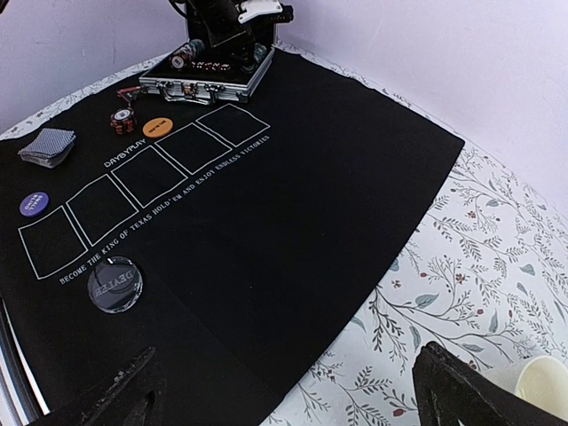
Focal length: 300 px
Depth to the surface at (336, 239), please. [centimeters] 33.2
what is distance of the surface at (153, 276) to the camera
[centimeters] 28.2
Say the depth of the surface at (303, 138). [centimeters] 43.6
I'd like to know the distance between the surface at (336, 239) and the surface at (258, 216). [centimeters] 9.1
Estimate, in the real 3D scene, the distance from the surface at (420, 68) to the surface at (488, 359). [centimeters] 50.0
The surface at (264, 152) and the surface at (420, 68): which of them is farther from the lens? surface at (420, 68)
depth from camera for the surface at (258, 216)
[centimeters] 34.2
